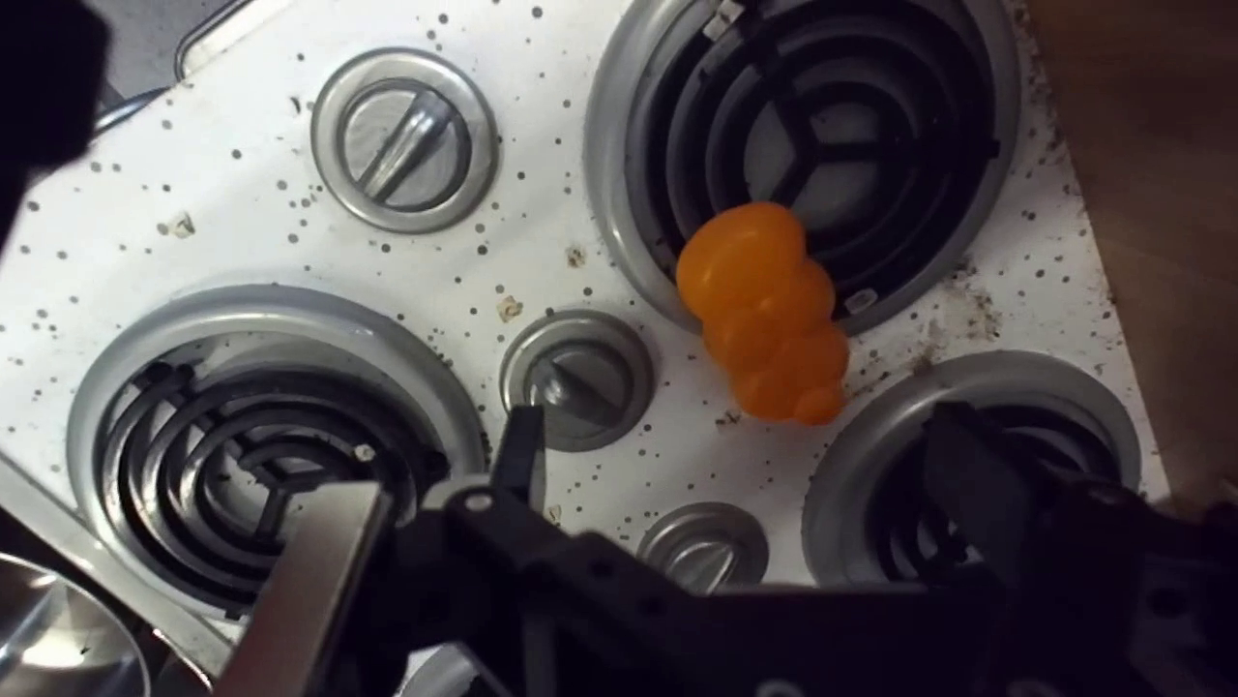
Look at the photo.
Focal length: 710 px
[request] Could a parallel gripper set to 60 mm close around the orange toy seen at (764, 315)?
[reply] yes
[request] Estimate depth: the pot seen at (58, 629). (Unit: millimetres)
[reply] Roughly 312 mm.
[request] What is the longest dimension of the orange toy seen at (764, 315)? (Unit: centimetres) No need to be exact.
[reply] Roughly 8 cm at its longest.
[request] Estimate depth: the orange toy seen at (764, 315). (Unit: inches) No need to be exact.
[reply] Maybe 8 in.
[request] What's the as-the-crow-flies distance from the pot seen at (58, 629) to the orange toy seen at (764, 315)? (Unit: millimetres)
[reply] Approximately 334 mm.
